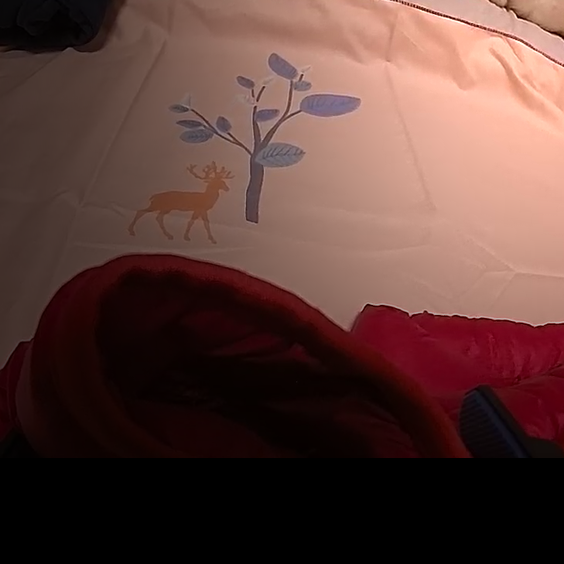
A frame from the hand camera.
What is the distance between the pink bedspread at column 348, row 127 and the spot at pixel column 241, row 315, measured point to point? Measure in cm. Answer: 34.3 cm.
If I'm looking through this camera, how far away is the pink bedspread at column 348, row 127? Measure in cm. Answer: 41.0 cm.
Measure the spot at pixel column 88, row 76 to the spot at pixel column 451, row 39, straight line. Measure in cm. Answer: 38.7 cm.
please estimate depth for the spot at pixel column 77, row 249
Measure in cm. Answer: 27.4 cm.
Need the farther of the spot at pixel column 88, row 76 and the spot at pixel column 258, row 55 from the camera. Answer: The spot at pixel column 258, row 55.
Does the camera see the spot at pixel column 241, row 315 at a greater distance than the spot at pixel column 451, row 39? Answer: No.
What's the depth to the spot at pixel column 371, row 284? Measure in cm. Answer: 29.3 cm.
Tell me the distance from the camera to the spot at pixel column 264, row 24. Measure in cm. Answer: 48.1 cm.
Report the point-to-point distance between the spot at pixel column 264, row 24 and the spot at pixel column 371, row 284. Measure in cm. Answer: 32.6 cm.
